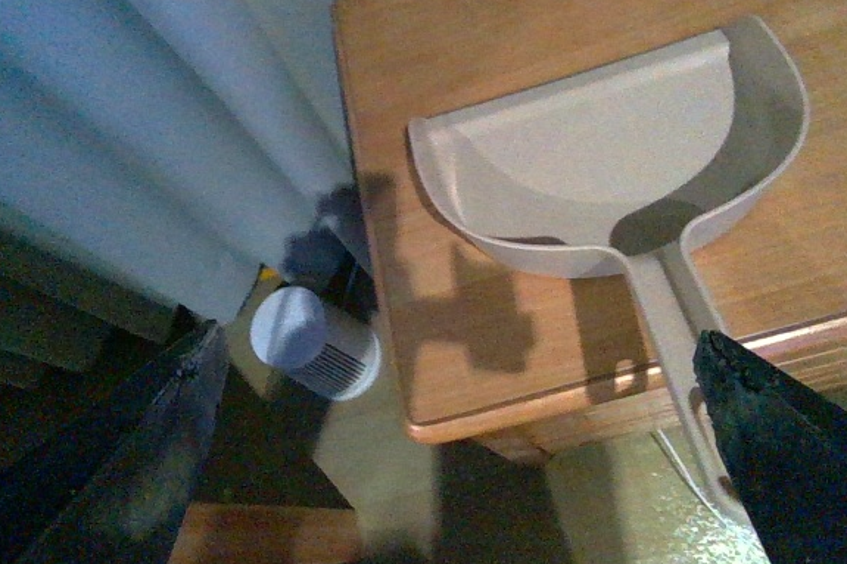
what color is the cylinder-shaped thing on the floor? white
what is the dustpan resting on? the dustpan is on top of a wooden piece of furniture.
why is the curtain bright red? it isn't red, it's a pale bluish color
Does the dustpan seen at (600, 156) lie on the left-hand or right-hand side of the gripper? Right.
